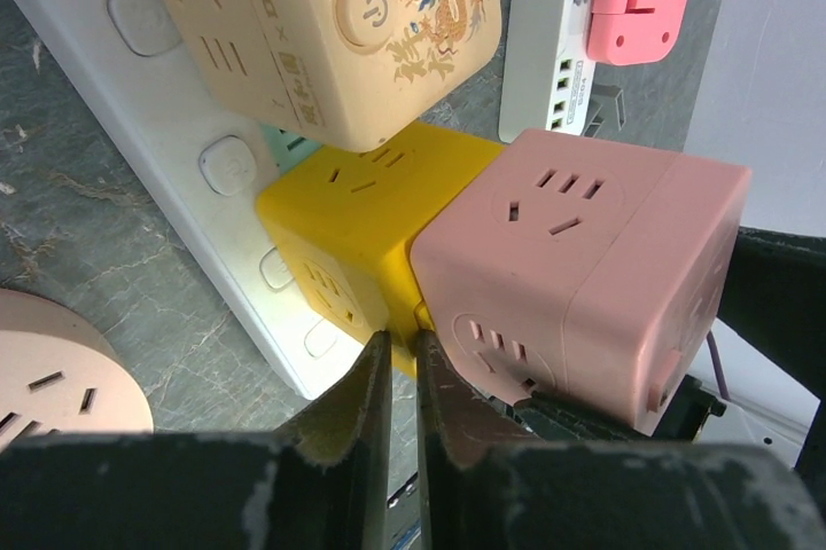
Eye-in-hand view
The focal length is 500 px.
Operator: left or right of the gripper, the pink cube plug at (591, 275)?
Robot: Right.
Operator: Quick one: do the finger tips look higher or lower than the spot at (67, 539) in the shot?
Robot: Higher.
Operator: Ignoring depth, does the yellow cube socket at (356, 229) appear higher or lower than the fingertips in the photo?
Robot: Higher.
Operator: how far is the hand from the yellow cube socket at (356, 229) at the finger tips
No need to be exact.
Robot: 4 centimeters.
